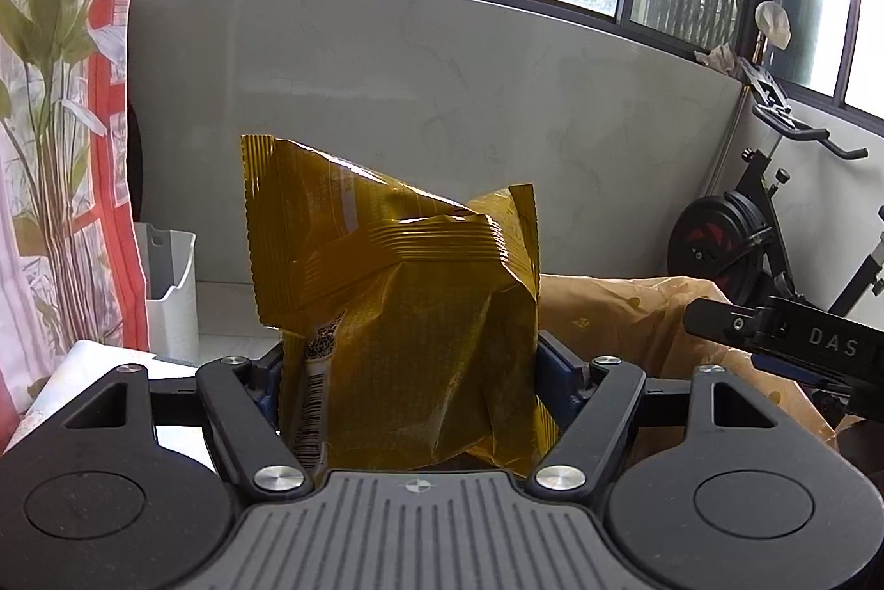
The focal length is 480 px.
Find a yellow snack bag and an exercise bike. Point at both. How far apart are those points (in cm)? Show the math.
Yellow snack bag: pixel (401, 295), depth: about 11.0 cm
Exercise bike: pixel (728, 240), depth: about 142.5 cm
Offset in the image plane: about 108.9 cm
Depth offset = 142.5 - 11.0 = 131.5 cm
Straight-line distance = sqrt(offset in the image plane^2 + depth offset^2) = sqrt(108.9^2 + 131.5^2) = 170.7 cm
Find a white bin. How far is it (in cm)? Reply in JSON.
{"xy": [174, 252], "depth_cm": 102.8}
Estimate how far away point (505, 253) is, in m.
0.117
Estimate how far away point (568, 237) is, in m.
1.737
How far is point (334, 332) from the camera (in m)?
0.114
